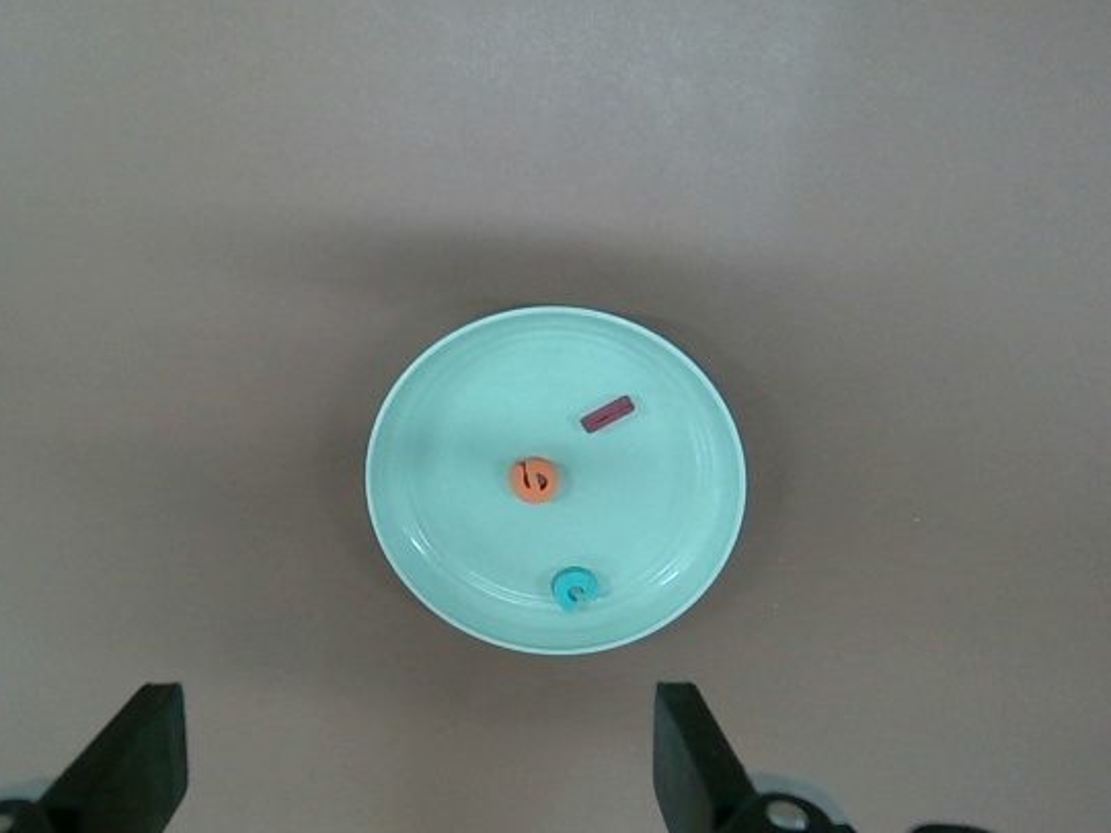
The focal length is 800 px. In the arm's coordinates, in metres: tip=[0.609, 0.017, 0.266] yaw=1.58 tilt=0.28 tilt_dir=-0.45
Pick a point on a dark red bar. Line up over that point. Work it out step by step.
Dark red bar: at (623, 405)
Where the gripper would land: (515, 350)
Offset right in the image: about 0.056 m
Offset up in the image: about -0.029 m
Image right, in the arm's axes = (cos(yaw), sin(yaw)) = (cos(1.58), sin(1.58)) = (-0.009, 1.000)
Image up, in the arm's axes = (-sin(yaw), cos(yaw)) = (-1.000, -0.009)
Move = offset right * image right + offset up * image up = 0.056 * (-0.009, 1.000) + (-0.029) * (-1.000, -0.009) = (0.028, 0.056) m
New position = tip + move = (0.609, 0.017) + (0.028, 0.056) = (0.637, 0.073) m
Length of the move = sqrt(0.028^2 + 0.056^2) = 0.063 m
Lined up before the move (within 0.02 m)? 0.063 >= 0.02, so no
